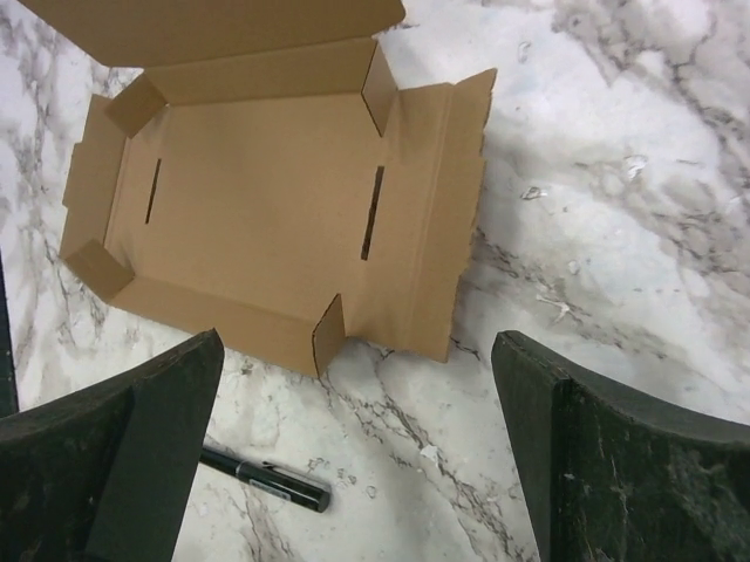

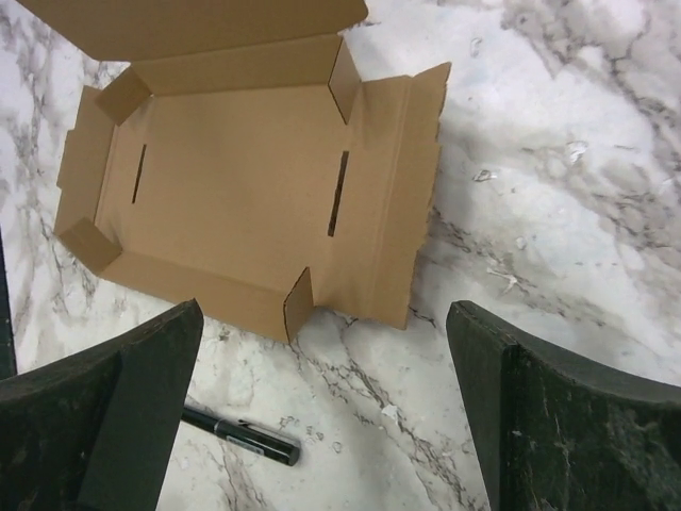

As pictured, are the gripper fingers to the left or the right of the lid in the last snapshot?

right

